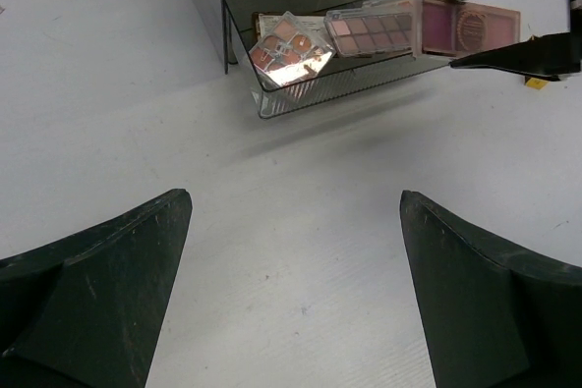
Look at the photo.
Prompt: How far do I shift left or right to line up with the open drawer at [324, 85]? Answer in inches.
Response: 0.8 to the right

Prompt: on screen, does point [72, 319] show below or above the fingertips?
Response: below

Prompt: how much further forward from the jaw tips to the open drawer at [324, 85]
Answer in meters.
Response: 0.199

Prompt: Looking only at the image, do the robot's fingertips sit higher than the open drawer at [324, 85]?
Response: no

